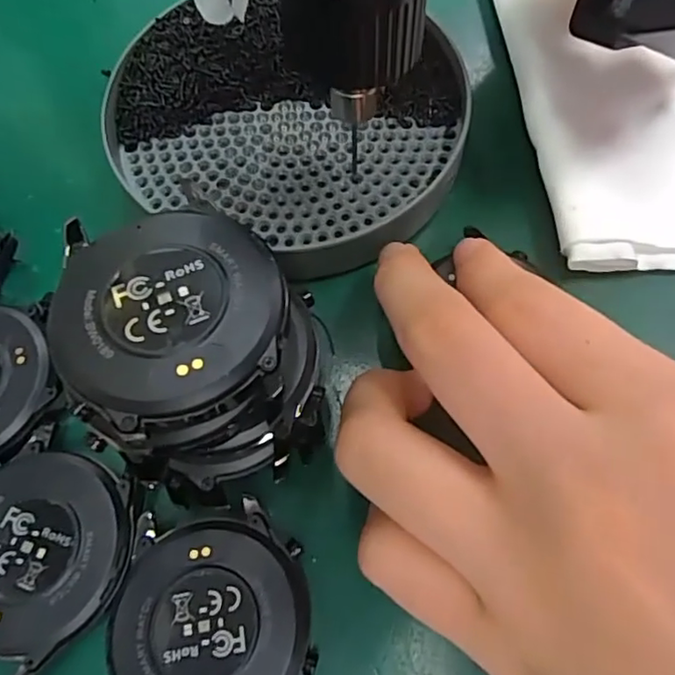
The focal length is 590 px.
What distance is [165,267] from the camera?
117 mm

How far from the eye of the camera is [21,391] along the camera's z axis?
16.2 cm

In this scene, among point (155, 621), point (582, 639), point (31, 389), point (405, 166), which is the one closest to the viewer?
point (582, 639)

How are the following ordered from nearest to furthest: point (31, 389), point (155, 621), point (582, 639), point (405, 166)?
point (582, 639), point (155, 621), point (31, 389), point (405, 166)

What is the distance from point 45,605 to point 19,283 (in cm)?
9.3

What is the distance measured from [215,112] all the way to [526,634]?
0.564ft

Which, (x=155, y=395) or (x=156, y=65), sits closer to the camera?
(x=155, y=395)

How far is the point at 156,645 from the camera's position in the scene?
13.7cm

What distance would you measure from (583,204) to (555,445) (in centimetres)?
9.6

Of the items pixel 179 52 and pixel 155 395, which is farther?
pixel 179 52

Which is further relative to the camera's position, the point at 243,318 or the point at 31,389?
the point at 31,389

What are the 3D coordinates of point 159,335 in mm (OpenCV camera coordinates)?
(-33, -1, 111)

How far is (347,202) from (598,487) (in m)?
0.12

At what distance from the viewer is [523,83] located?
0.19 metres

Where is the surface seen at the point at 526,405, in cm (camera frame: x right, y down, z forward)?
(3.4, 1.2, 10.6)

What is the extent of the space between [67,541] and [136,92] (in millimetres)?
136

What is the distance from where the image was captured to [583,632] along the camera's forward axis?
0.320 feet

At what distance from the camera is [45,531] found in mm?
147

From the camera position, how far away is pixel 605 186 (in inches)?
6.81

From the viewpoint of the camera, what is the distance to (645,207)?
0.563 ft

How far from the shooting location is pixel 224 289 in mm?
115

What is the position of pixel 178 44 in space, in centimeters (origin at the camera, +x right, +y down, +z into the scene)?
(-5.3, -9.9, 19.5)

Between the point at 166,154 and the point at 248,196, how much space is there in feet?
0.11
